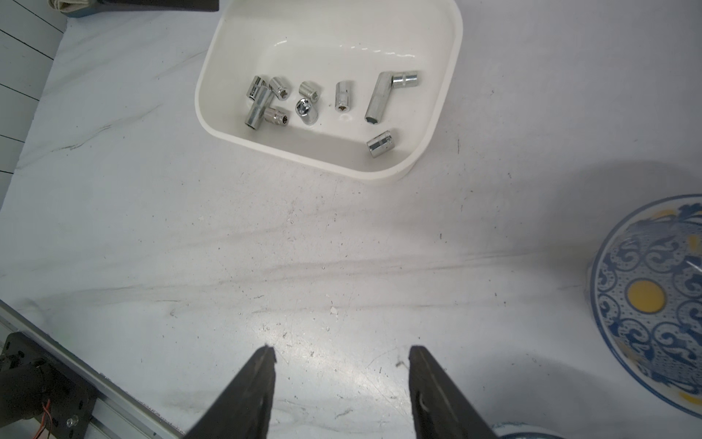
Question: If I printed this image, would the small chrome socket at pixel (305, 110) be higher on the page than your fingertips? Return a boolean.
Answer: True.

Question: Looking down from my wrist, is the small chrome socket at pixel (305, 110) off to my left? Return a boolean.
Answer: true

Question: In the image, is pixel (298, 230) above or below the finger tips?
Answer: In the image, pixel (298, 230) is above the finger tips.

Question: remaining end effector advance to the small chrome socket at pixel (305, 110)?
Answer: Around 23.8 cm forward.

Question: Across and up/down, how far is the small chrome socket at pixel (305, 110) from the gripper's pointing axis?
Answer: It's 4.4 cm left and 6.7 cm up.

